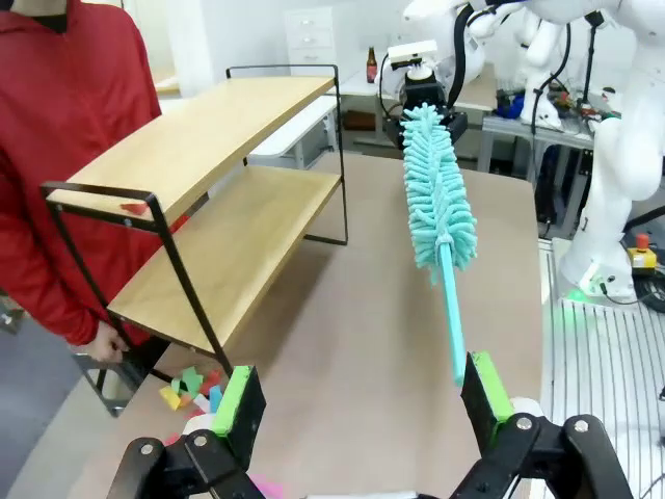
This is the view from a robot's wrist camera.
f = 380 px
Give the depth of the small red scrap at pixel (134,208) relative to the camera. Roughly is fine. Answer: 11 in
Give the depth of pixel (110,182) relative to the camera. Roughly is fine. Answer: 13 in
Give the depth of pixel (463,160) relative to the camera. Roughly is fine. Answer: 117 in
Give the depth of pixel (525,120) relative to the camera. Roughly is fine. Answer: 66 in
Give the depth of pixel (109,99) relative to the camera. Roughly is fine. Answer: 21 in
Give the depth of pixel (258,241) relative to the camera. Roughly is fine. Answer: 21 in
